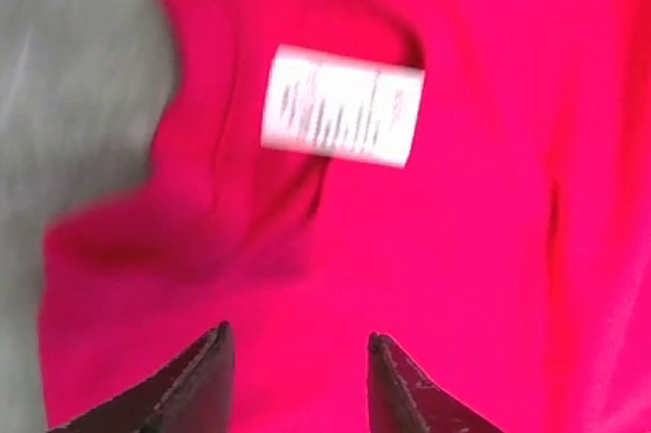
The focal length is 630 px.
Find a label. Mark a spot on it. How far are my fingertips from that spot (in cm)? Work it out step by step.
Where the fingertips would meet: pixel (299, 344), depth: about 14.9 cm
Label: pixel (332, 105), depth: about 17.9 cm
Forward = object depth - fingertip depth = 17.9 - 14.9 = 3.0 cm
Right of the fingertips: about 0.8 cm
Down from the fingertips: about -6.4 cm
Straight-line distance = sqrt(forward^2 + right^2 + down^2) = sqrt(3.0^2 + 0.8^2 + (-6.4)^2) = 7.1 cm
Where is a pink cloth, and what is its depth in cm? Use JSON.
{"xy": [619, 181], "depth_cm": 25.6}
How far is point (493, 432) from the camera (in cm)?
8.8
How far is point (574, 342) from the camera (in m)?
0.299
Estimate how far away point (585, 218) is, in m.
0.267
